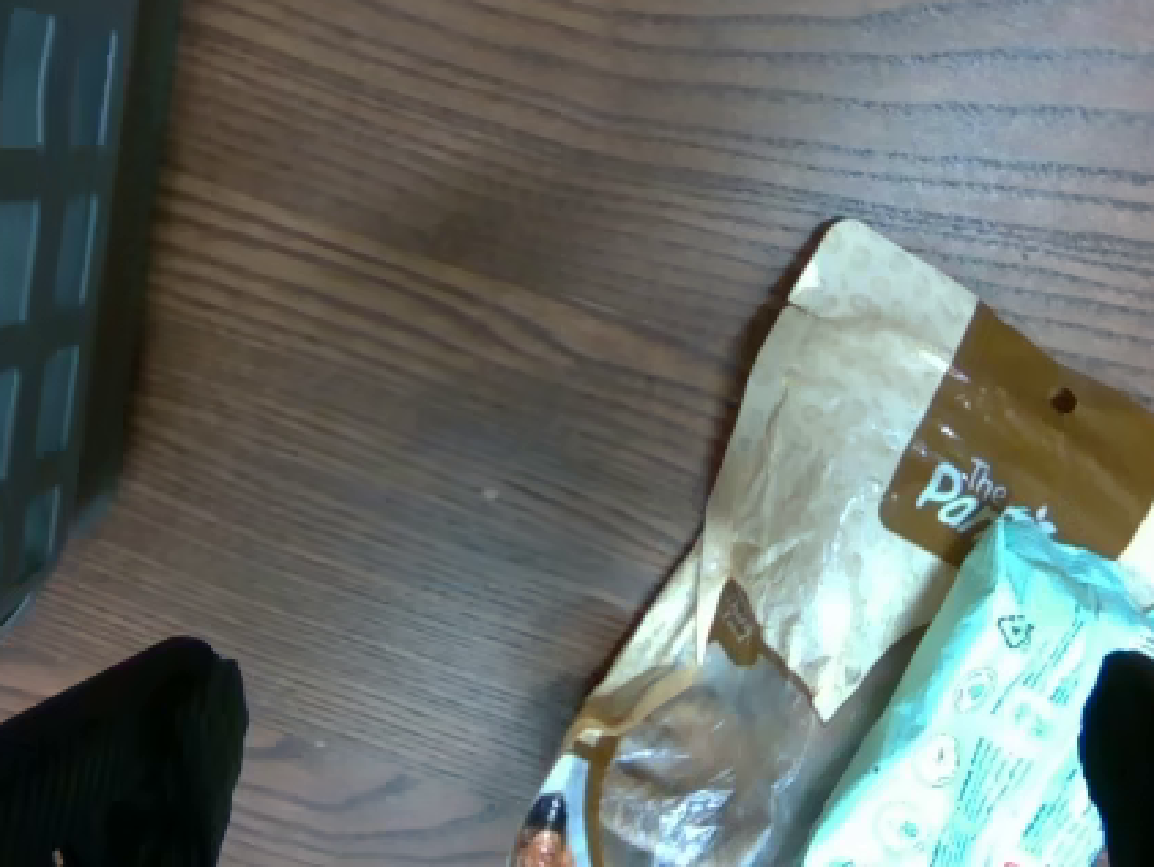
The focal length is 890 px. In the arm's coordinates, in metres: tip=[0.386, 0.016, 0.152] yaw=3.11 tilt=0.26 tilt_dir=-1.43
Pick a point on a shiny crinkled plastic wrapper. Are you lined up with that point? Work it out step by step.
Shiny crinkled plastic wrapper: at (1007, 701)
Spot straight below the gripper: (673, 388)
Offset right in the picture ≈ 0.082 m
Offset up in the picture ≈ -0.065 m
Picture right, in the arm's axes = (cos(yaw), sin(yaw)) = (cos(3.11), sin(3.11)) = (-1.000, 0.032)
Picture up, in the arm's axes = (-sin(yaw), cos(yaw)) = (-0.032, -1.000)
Move = offset right · picture right + offset up · picture up = 0.082 · (-1.000, 0.032) + (-0.065) · (-0.032, -1.000) = (-0.080, 0.068) m
Target = tip + move = (0.386, 0.016) + (-0.080, 0.068) = (0.306, 0.084) m
Distance to move = √((-0.080)² + 0.068²) = 0.105 m
Lined up (within 0.02 m)? 0.105 ≥ 0.02, so no
